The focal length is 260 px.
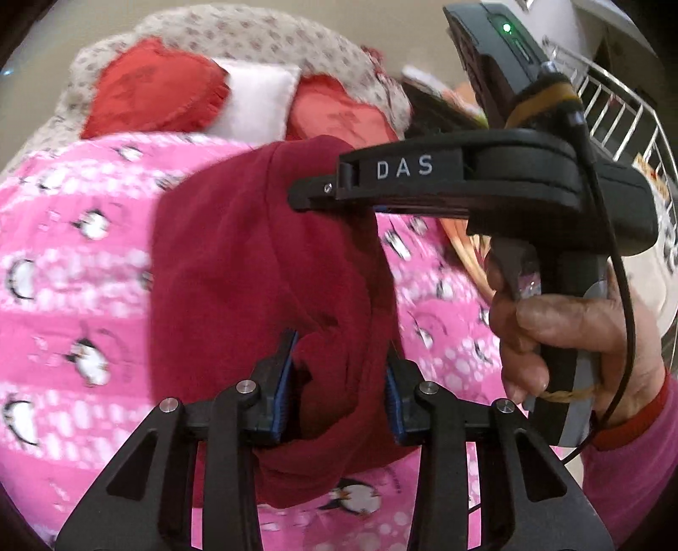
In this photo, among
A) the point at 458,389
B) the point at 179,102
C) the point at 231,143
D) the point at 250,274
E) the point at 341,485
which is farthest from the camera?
the point at 179,102

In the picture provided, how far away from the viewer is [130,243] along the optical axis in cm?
18.9

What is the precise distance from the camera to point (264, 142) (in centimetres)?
62.8

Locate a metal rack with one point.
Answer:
(615, 106)

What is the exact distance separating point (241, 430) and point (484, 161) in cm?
9.7

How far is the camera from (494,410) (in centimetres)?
6.4

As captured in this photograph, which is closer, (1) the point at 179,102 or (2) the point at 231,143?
(2) the point at 231,143

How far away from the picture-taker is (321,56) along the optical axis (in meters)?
0.651

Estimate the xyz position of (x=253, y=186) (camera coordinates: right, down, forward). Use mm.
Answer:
(-47, -52, 139)

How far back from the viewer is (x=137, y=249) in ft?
0.626

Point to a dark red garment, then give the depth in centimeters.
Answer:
(263,254), 13.2 centimeters

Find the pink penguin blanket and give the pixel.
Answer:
[64, 271]

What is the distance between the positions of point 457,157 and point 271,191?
107 millimetres

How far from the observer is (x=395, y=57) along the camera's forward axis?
1.006 metres

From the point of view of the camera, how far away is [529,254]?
80 millimetres

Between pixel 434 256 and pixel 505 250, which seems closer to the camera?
pixel 505 250

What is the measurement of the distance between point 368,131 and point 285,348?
2.743 feet

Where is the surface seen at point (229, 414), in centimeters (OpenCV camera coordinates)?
(-3.0, 3.8, 6.1)

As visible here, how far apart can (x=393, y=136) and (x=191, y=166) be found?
78.2 cm

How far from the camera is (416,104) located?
3.457 ft
